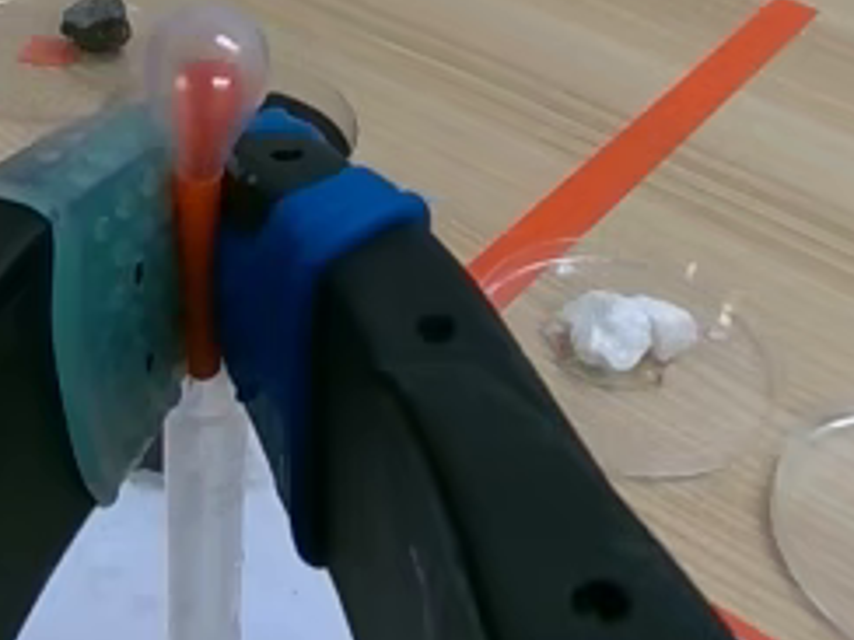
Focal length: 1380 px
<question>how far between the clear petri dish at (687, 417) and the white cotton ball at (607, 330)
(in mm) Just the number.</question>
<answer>33</answer>
